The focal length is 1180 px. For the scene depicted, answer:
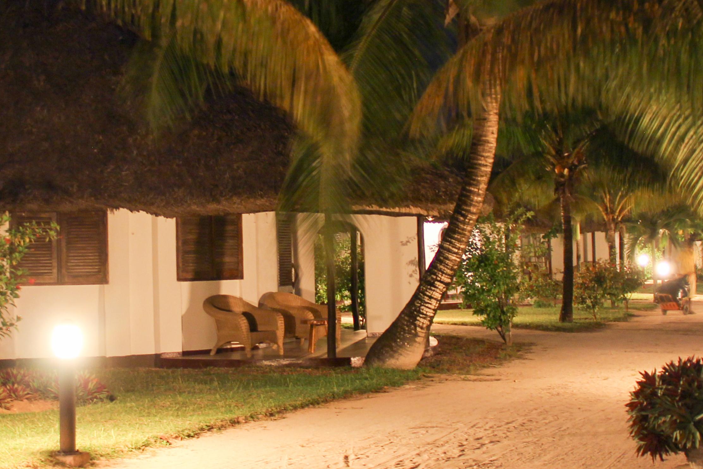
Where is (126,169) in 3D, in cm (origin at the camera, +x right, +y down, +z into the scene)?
(-301, -87, 1567)

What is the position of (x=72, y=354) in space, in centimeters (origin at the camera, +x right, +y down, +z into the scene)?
(-216, 93, 907)

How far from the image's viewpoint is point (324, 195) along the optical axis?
35.4 ft

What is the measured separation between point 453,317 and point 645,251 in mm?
21362

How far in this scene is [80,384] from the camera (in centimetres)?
1319

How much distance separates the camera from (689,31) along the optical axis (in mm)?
8876

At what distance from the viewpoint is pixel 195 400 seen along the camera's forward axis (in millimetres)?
12658

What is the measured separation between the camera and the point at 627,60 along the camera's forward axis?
9.35 meters

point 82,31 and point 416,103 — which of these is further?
point 82,31

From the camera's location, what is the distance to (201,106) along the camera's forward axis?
1688cm

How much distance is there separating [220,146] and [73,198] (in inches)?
91.6

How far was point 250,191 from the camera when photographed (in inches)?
625

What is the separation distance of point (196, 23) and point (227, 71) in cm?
247

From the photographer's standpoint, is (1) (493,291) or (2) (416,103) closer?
(2) (416,103)

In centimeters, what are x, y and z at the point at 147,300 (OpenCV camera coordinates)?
(-292, 95, 1676)

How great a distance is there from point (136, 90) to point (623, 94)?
22.0 ft

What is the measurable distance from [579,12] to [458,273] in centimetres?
950

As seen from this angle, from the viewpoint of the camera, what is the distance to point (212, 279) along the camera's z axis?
17.8m

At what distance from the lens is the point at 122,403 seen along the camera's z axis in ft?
41.0

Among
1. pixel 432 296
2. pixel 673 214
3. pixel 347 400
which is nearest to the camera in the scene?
pixel 347 400

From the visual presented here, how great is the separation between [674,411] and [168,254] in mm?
10388

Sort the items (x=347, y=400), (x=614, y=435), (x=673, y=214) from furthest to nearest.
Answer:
(x=673, y=214) > (x=347, y=400) > (x=614, y=435)

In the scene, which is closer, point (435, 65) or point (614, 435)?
point (614, 435)
